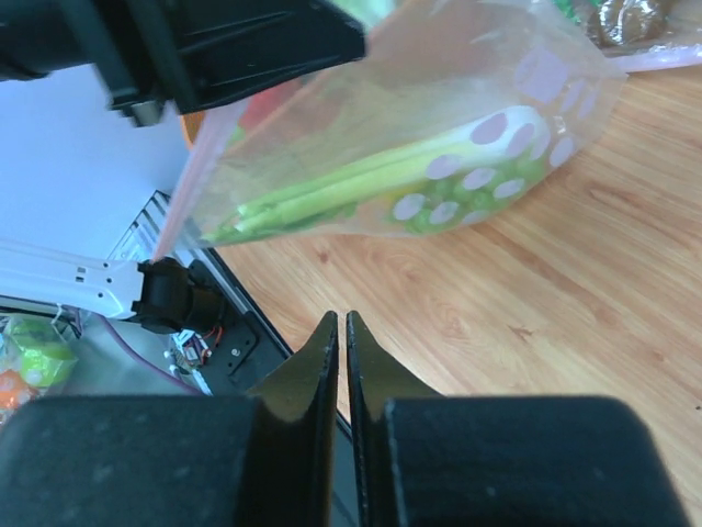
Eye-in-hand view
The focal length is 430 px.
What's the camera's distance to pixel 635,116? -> 16.5 in, roughly.
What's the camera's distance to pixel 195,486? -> 1.2 in, roughly.
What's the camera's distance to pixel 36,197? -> 26.6 in, roughly.
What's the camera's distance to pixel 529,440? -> 1.2 in, roughly.
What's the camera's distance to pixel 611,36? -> 16.5 in, roughly.
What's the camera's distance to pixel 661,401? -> 13.8 in, roughly.
